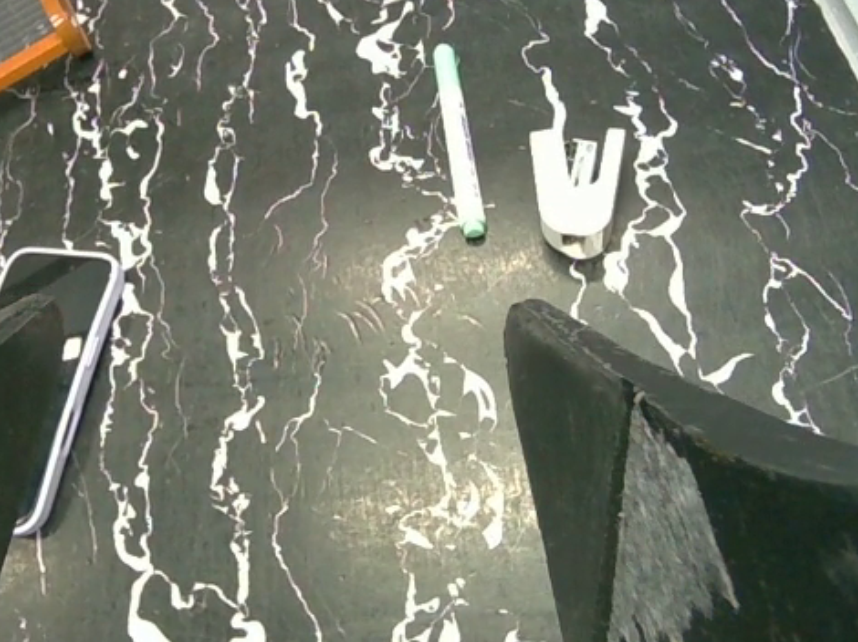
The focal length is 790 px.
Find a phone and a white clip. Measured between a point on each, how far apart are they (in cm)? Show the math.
Phone: at (75, 276), depth ≈ 44.2 cm
White clip: at (574, 194), depth ≈ 37.5 cm
Difference in the image plane ≈ 26.1 cm
Depth difference = 44.2 − 37.5 = 6.7 cm
Distance = √(difference in the image plane² + depth difference²) = √(26.1² + 6.7²) = 26.9 cm
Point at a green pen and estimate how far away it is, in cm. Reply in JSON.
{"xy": [446, 62], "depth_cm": 45.5}
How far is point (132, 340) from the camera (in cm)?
42.7
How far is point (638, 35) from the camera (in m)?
0.44
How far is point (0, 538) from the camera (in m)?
0.12
